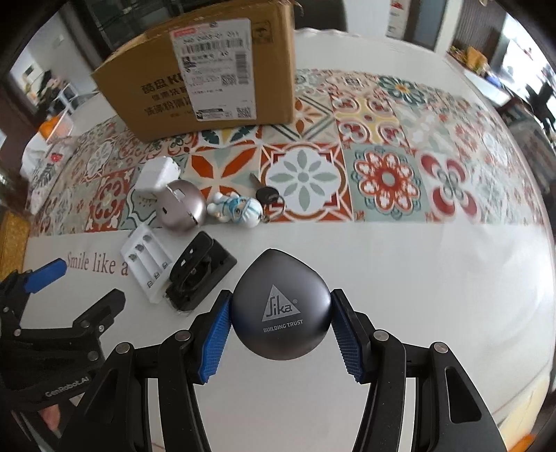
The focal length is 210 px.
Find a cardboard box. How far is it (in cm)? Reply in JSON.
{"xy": [215, 66], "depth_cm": 14.6}
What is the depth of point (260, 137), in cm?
23.1
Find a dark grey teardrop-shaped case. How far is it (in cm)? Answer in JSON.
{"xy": [280, 314], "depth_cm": 9.7}
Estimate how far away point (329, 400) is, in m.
0.142
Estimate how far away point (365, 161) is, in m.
0.208
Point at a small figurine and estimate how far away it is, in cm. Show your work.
Location: (244, 211)
Edges: (232, 222), (238, 195)
Span in pixels = √((238 - 232)² + (222 - 195)²) = 28 px
Actual span ≈ 2.4 cm
Depth = focal length × actual span / span in pixels = 210 × 2.4 / 28 = 18.0 cm
